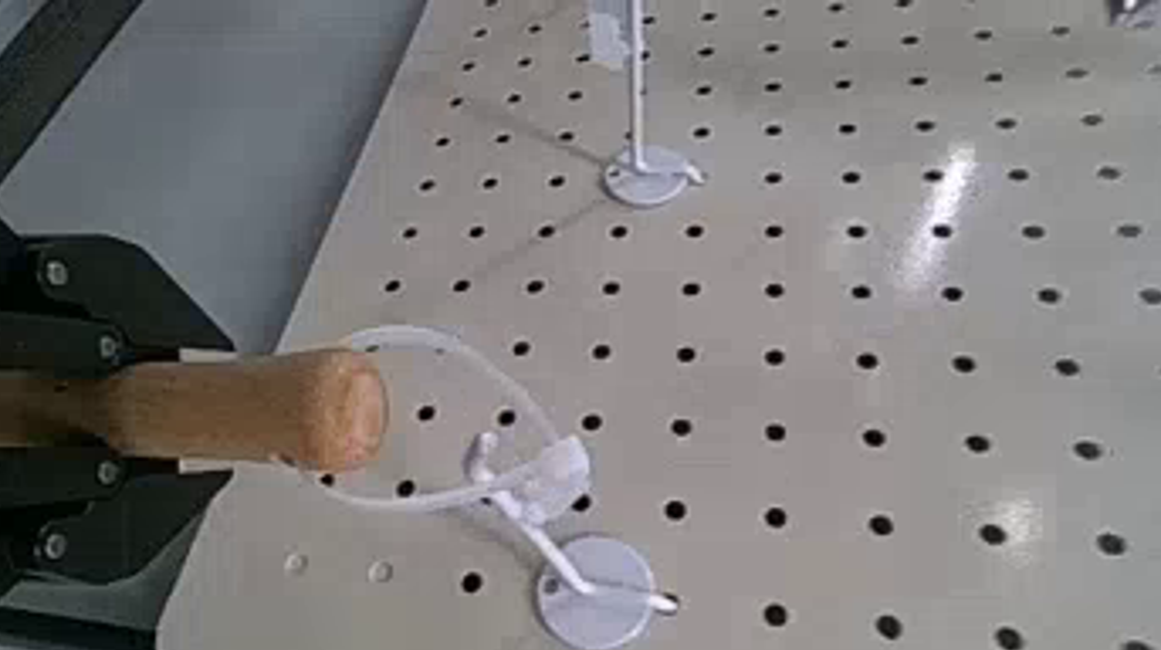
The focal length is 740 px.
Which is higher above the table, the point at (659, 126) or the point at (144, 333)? the point at (144, 333)
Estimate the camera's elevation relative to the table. ~207 millimetres
